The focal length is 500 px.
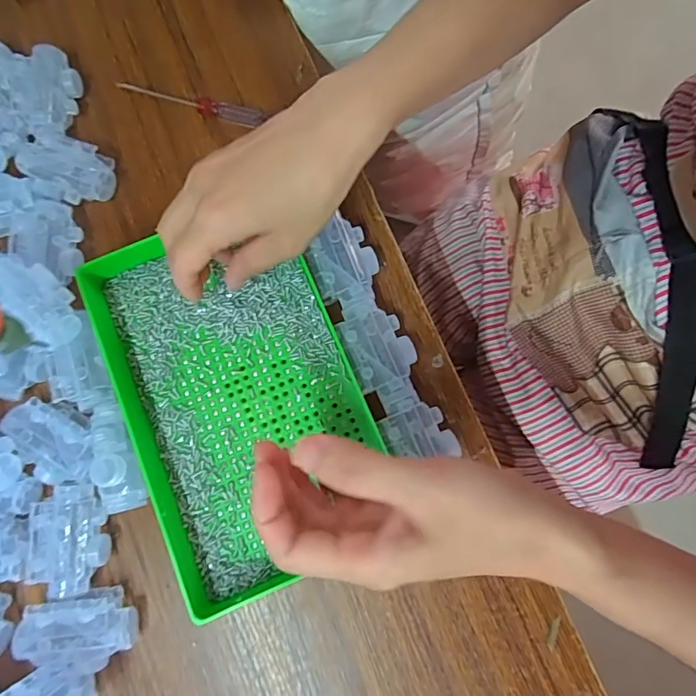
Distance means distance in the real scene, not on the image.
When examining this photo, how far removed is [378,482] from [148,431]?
0.657 ft

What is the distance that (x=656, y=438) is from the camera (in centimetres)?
40.2

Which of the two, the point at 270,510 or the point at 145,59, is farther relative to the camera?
the point at 145,59

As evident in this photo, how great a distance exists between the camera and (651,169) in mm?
381

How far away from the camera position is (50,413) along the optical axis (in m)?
0.338

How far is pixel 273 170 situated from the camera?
0.840ft

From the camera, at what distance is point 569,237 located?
41.0 centimetres

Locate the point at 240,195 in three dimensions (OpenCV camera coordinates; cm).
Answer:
(-5.5, -7.9, 25.8)

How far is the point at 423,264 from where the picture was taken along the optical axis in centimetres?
51.7

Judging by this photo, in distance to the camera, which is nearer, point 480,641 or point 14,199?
point 480,641

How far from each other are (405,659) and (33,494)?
10.61 inches

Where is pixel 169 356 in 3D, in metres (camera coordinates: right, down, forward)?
(-0.126, 0.006, 0.352)

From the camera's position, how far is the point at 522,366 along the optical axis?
0.449 m

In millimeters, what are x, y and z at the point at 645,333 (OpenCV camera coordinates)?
(222, -11, 373)

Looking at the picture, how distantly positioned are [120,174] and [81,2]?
0.165 meters

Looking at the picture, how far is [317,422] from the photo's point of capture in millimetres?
341

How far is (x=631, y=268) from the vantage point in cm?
37.2

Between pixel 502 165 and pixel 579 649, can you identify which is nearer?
pixel 579 649

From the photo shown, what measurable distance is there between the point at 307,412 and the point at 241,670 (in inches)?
6.78

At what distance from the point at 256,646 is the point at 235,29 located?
463 millimetres

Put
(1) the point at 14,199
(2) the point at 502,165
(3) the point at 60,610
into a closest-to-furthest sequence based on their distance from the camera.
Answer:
(3) the point at 60,610 → (1) the point at 14,199 → (2) the point at 502,165

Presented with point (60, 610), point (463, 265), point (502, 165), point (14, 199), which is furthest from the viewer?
point (502, 165)

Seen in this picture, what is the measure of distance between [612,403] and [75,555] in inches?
16.27
